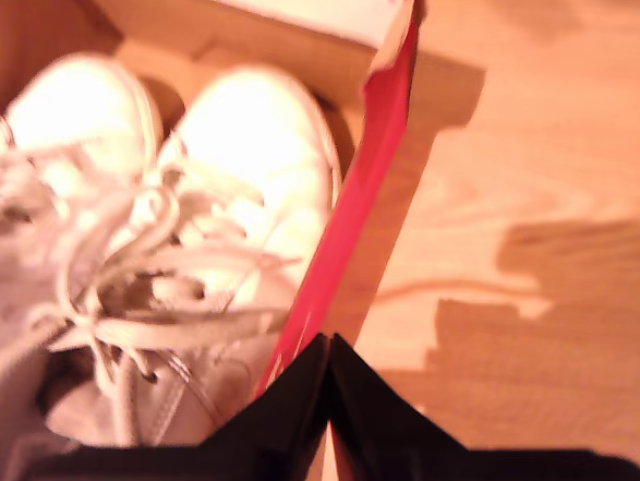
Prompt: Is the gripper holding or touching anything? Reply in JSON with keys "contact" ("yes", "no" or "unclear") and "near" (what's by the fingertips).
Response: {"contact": "unclear", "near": "red edge of the open box"}

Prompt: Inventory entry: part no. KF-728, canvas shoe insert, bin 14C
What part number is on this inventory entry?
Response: The part number is KF-728.

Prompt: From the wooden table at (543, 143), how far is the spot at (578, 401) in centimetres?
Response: Close to 13.1 centimeters.

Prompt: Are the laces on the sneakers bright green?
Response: No, the laces are whitish, not green.

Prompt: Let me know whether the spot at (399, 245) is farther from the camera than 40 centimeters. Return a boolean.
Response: false

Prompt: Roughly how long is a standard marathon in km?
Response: About 42.2 km

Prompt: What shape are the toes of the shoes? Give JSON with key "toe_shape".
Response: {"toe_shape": "rounded"}

